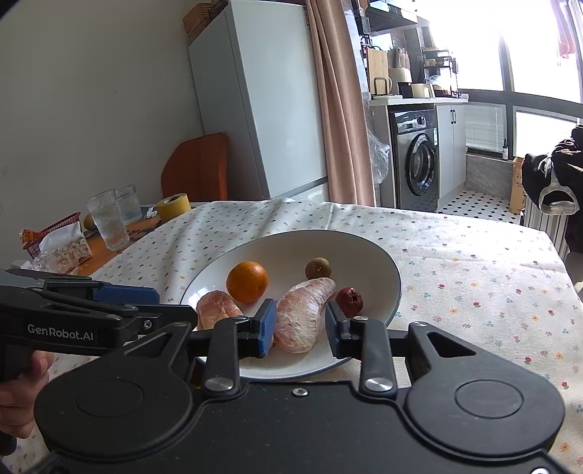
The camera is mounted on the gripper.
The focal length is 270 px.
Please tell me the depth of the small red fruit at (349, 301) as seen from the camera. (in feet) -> ~0.7 feet
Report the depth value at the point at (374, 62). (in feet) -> ~4.4 feet
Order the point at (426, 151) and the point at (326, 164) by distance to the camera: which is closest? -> the point at (326, 164)
